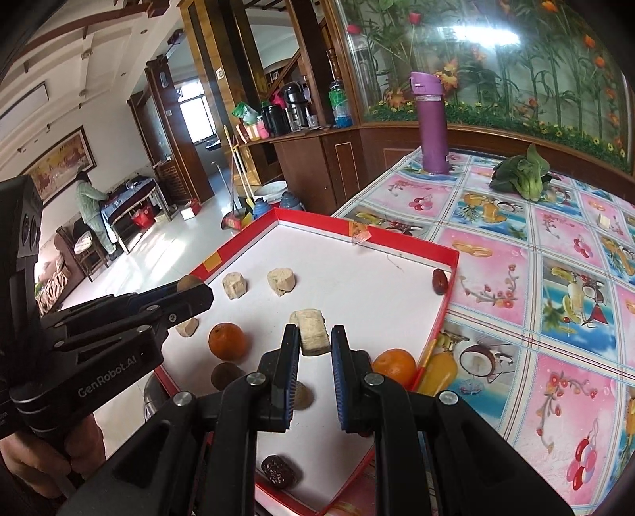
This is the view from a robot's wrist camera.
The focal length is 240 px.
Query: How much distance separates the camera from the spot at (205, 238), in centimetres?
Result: 227.7 centimetres
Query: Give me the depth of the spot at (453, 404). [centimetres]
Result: 6.1 centimetres
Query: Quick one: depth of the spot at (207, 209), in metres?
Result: 2.998 metres
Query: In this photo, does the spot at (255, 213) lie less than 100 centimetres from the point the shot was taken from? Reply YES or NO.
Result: NO
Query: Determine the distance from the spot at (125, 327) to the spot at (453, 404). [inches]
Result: 5.6 inches
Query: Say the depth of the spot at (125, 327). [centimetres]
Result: 9.2 centimetres
